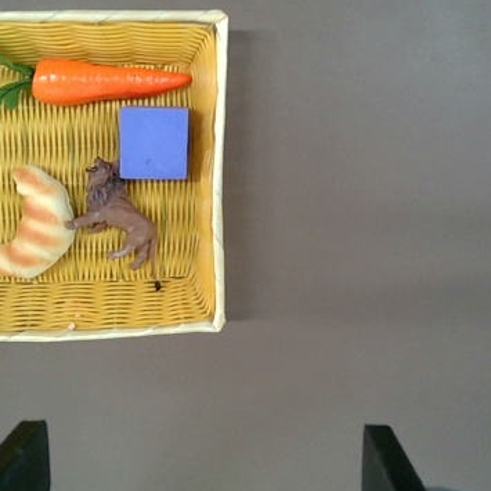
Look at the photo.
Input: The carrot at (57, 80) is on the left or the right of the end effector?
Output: left
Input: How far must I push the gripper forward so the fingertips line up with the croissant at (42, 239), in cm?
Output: 35.5
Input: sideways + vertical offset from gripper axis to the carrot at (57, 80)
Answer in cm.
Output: 15.7 left, 16.6 up
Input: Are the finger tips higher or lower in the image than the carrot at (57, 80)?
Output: Lower.
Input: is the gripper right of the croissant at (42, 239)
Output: Yep.
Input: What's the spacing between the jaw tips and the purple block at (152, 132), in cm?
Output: 35.4
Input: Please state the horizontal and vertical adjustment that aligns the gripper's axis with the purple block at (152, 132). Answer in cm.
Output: 6.9 left, 12.0 up
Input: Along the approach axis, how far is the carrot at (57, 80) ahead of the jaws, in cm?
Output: 34.0
